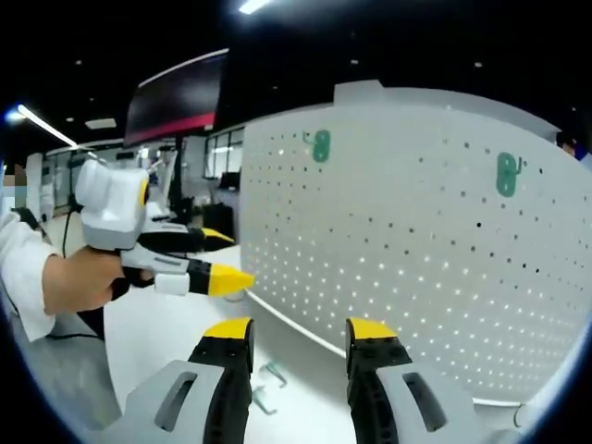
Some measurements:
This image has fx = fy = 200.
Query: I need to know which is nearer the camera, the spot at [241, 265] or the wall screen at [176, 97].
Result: spot at [241, 265]
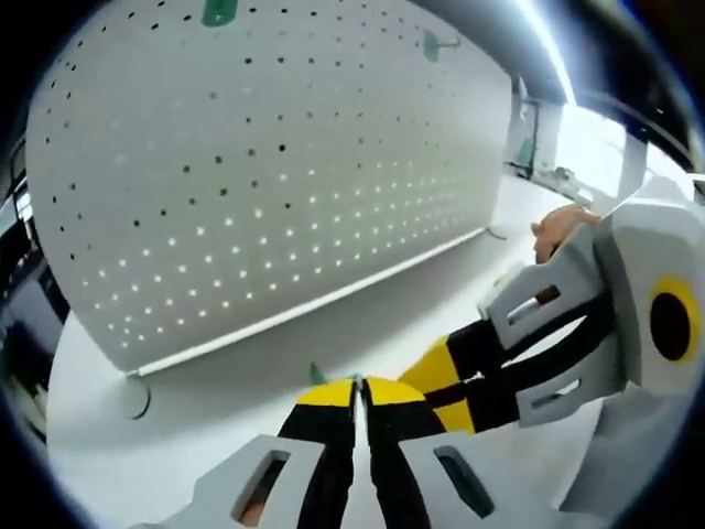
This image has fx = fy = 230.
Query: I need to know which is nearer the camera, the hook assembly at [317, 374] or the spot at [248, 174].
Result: spot at [248, 174]
